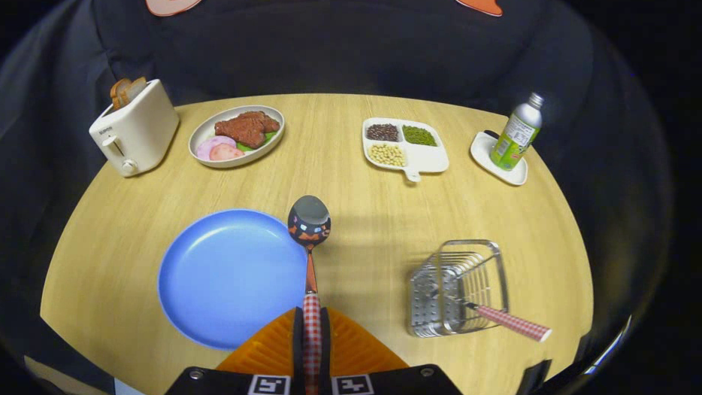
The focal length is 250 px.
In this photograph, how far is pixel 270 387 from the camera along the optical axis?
0.171 ft

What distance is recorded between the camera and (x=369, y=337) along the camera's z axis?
3.96 inches

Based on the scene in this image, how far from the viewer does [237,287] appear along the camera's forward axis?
260mm

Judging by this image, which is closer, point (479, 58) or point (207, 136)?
point (207, 136)

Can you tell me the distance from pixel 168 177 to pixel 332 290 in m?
0.39

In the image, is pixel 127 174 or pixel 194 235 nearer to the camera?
pixel 194 235

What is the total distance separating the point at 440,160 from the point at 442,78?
37.5cm

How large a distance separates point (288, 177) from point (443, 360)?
382 millimetres

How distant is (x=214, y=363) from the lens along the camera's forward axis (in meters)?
0.19

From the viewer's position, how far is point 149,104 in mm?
340

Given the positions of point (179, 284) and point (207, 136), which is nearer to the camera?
point (179, 284)

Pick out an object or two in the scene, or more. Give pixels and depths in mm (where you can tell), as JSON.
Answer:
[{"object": "blue plate", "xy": [227, 279], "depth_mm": 264}, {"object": "bottle", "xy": [518, 132]}, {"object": "wooden table", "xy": [351, 177], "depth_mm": 400}, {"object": "toaster", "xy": [134, 129], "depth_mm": 307}, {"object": "wire cutlery holder", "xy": [460, 287]}, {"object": "spoon", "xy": [310, 230], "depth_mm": 179}]

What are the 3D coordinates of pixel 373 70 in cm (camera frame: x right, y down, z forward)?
(7.6, -39.6, 58.9)

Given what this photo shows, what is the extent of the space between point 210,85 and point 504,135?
0.81 m

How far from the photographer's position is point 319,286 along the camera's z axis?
0.28 meters

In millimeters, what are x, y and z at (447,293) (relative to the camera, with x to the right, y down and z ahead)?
(129, 137, 276)

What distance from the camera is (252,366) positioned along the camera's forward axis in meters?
0.07

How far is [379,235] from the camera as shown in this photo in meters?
0.33
